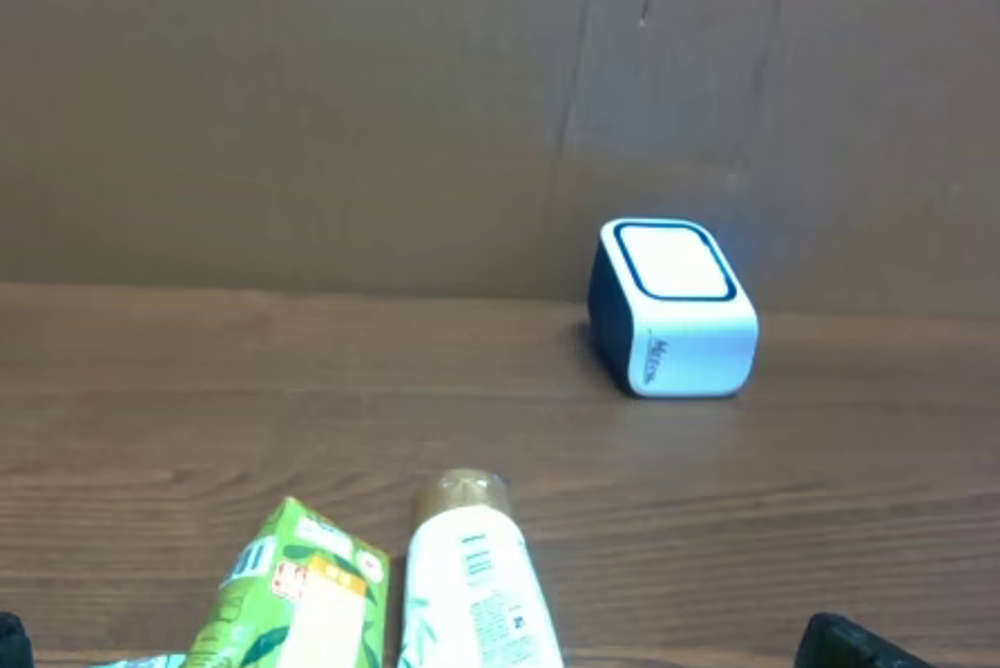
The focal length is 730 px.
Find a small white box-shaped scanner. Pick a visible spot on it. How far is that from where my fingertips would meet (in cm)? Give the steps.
Where the fingertips would meet: pixel (392, 656), depth ≈ 9.5 cm
Small white box-shaped scanner: pixel (672, 311), depth ≈ 47.6 cm
Forward = object depth − fingertip depth = 47.6 − 9.5 = 38.1 cm
Right of the fingertips ≈ 18.0 cm
Down from the fingertips ≈ -9.1 cm
Straight-line distance = √(forward² + right² + down²) = √(38.1² + 18.0² + (-9.1)²) = 43.1 cm
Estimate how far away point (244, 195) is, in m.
0.59
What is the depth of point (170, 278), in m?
0.62
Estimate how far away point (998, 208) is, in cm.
61.0
